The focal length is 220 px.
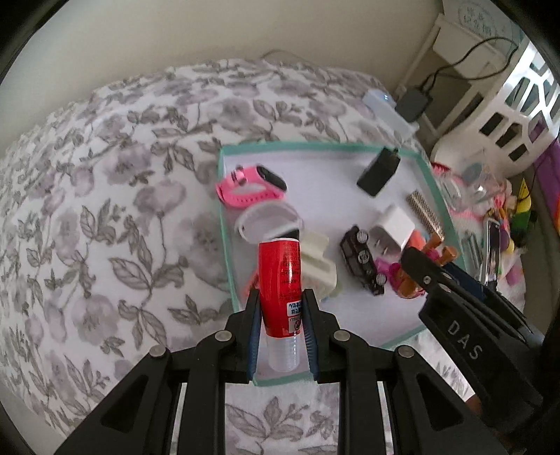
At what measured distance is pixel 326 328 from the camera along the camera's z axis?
0.08 meters

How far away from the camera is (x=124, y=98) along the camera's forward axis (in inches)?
10.09

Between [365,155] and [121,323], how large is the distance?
35.0cm

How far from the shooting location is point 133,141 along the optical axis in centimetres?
22.9

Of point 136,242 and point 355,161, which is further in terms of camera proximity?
point 355,161

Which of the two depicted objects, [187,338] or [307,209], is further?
[307,209]

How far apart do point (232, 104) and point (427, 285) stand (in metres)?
0.32

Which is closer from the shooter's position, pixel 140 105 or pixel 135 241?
pixel 135 241

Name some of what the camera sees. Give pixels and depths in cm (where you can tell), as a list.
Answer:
- white charger (394, 228): 20.5 cm
- clear cap (283, 355)
- black charger (380, 172): 21.2 cm
- floral bedspread (105, 210): 19.5 cm
- pink watch (250, 186)
- black toy car (362, 259): 18.6 cm

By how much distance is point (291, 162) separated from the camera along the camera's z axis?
0.793 ft

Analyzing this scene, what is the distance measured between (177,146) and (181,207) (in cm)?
8.4

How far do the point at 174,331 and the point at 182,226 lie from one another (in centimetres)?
10.5

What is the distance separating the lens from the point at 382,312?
0.20 metres

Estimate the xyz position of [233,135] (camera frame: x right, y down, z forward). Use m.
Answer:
(-0.059, -0.136, 0.249)

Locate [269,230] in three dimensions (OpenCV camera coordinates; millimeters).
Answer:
(-9, -10, 213)

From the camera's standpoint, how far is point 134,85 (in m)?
0.27

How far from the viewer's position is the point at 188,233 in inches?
8.00

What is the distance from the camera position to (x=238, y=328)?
0.286 feet
